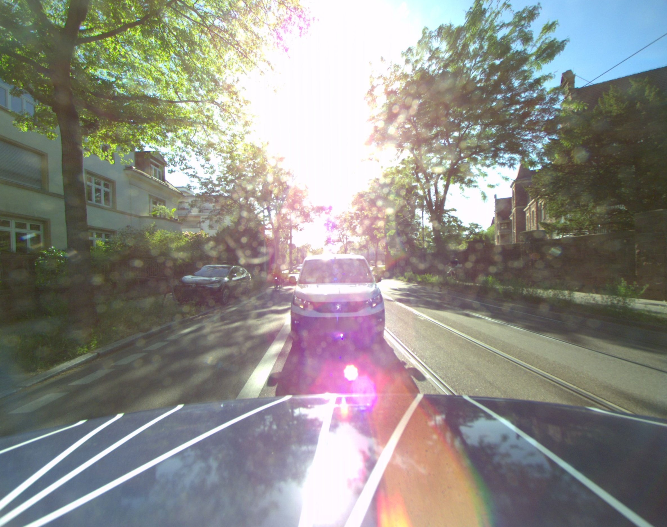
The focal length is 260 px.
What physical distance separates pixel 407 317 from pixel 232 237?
77.6ft

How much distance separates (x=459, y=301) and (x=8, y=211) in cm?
1957

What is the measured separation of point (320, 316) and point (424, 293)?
10.6 m

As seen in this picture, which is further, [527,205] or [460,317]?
[527,205]

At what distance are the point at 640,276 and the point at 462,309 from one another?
5550 mm

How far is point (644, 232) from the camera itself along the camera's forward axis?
8.11 m

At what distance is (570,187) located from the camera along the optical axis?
43.2ft

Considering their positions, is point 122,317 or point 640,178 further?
point 640,178

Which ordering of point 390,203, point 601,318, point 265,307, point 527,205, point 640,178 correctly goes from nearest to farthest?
point 601,318 → point 265,307 → point 640,178 → point 390,203 → point 527,205

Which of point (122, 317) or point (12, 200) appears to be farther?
point (12, 200)

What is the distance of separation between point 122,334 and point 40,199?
39.2 ft

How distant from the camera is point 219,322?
307 inches

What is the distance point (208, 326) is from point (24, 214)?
11727mm

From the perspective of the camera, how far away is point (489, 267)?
15.9m

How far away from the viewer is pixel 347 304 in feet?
14.3

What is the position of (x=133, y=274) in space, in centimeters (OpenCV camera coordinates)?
(-946, 53, 1217)

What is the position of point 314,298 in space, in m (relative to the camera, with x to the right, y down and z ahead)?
(-0.35, 0.63, 4.65)

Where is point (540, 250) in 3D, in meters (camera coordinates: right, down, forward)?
(9.87, -0.64, 12.14)

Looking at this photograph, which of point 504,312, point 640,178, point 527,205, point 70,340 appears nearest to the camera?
point 70,340

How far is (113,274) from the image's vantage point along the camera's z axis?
1013 centimetres

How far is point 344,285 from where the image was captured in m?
6.35

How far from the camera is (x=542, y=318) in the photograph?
24.3 feet

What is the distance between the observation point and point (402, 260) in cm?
3351
